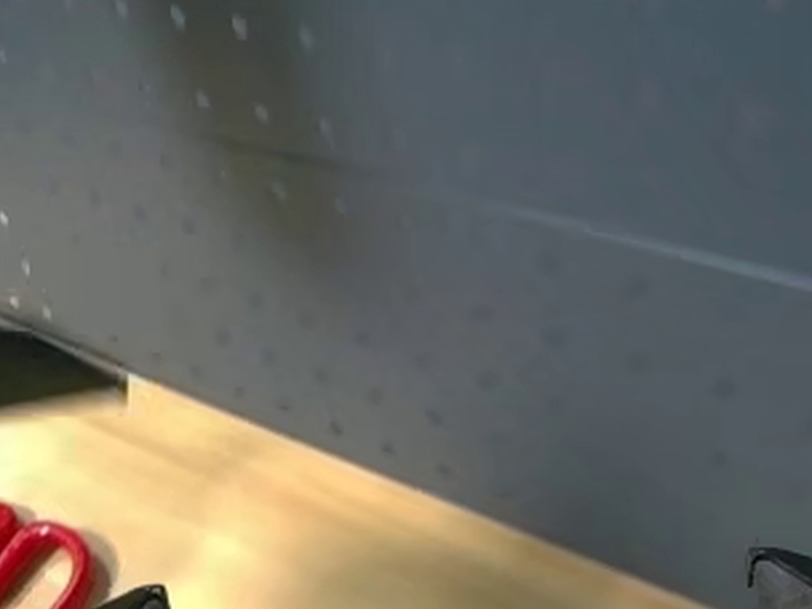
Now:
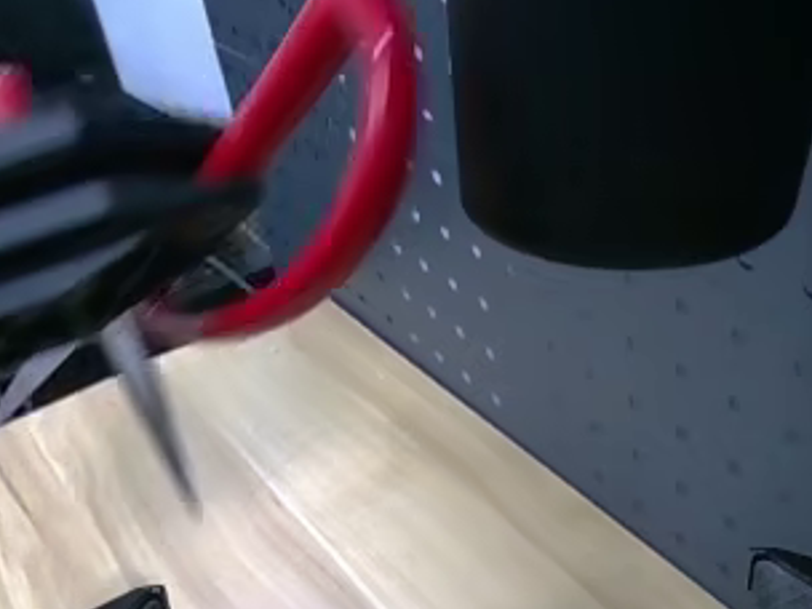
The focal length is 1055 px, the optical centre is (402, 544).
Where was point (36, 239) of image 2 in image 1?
out of view
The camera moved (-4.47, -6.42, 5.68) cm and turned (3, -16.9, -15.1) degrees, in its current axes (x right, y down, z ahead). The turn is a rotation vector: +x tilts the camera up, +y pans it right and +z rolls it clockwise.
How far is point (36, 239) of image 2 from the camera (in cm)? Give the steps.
Match in image 1: out of view, so can't triangulate
Depth ≈ 19.2 cm
